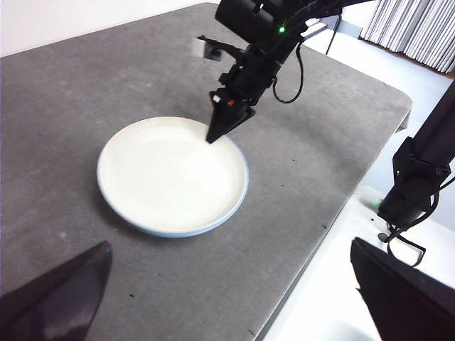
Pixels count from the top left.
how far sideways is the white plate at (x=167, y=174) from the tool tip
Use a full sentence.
The left/right displacement of the white plate at (x=167, y=174) relative to the tool tip is 10.6 cm left.
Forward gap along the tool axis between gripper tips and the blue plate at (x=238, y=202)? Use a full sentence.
Along the gripper's pointing direction, the blue plate at (x=238, y=202) lies ahead of the fingertips by 34.3 cm.
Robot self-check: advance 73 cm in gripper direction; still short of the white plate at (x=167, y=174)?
No
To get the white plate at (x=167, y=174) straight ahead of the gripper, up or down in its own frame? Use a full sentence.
In gripper coordinates, the vertical direction toward the white plate at (x=167, y=174) is down.
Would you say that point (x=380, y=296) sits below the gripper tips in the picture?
Yes.
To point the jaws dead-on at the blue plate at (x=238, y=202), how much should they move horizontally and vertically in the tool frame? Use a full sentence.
The sideways and vertical offset from the gripper's axis to the blue plate at (x=238, y=202) is 0.7 cm right and 14.8 cm down.
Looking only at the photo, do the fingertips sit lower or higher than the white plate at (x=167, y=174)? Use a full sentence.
In the photo, the fingertips appear lower than the white plate at (x=167, y=174).
